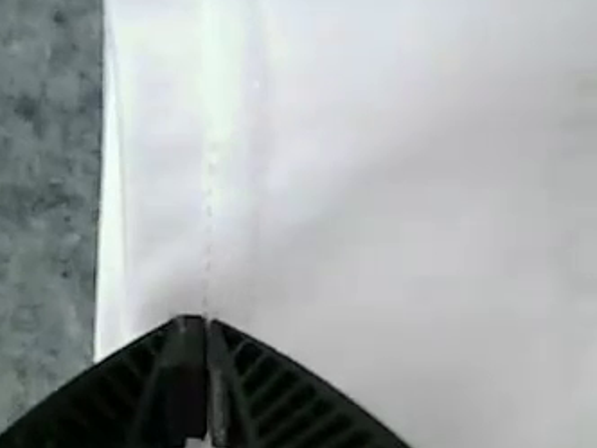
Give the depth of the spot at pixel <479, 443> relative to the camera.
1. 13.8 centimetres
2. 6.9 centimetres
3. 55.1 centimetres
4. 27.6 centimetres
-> 1
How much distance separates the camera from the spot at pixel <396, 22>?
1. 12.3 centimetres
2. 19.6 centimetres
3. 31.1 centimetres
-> 1
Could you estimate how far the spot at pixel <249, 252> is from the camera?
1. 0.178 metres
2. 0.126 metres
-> 2
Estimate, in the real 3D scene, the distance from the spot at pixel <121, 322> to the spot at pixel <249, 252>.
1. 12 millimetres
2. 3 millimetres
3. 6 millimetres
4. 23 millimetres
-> 4
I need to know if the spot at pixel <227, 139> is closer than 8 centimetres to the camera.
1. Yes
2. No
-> 2
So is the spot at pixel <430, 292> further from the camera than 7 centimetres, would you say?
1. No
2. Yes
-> 2
